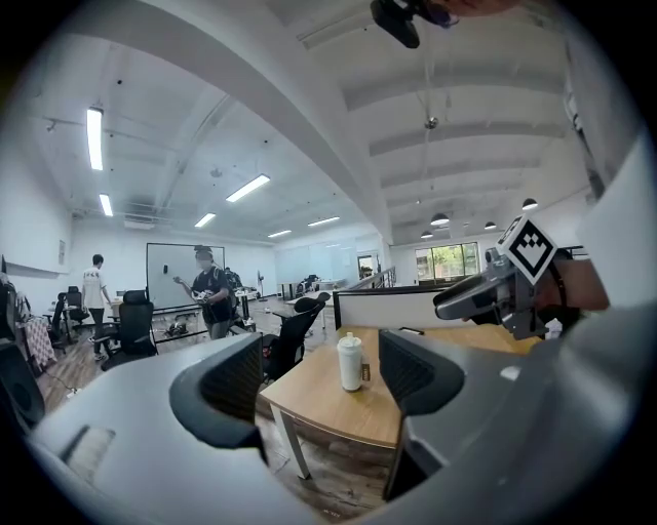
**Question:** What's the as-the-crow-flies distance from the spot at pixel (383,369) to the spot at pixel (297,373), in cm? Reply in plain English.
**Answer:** The Euclidean distance from the spot at pixel (383,369) to the spot at pixel (297,373) measures 65.9 centimeters.

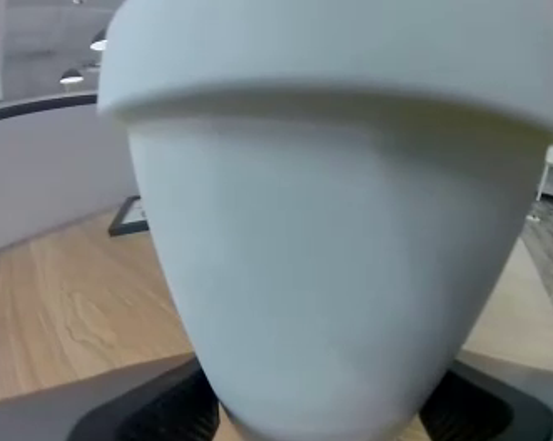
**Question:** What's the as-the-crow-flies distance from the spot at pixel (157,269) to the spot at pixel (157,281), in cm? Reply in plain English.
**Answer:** The Euclidean distance from the spot at pixel (157,269) to the spot at pixel (157,281) measures 2.8 centimeters.

